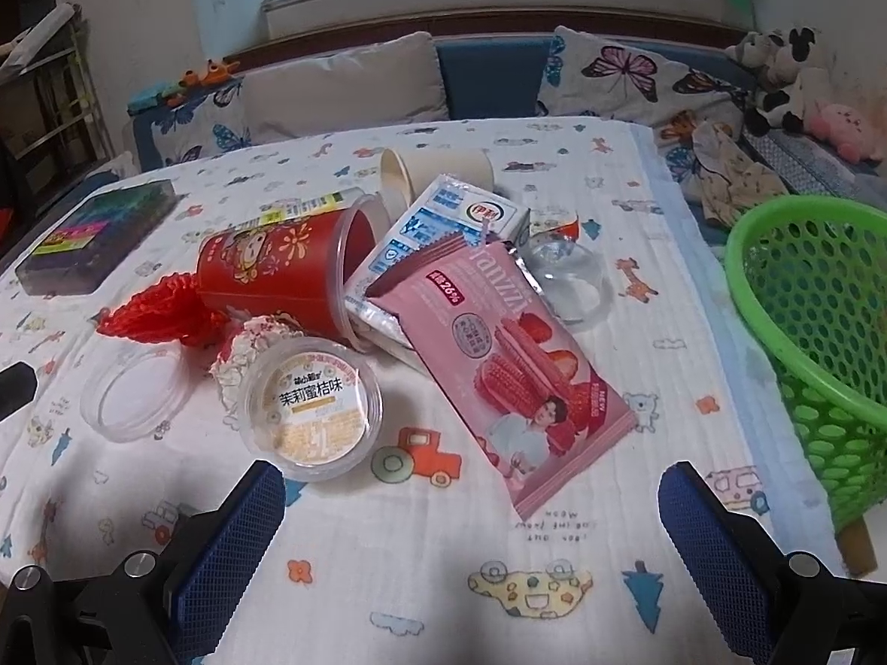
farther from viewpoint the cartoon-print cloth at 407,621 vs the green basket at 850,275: green basket
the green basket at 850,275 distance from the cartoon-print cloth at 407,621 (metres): 0.473
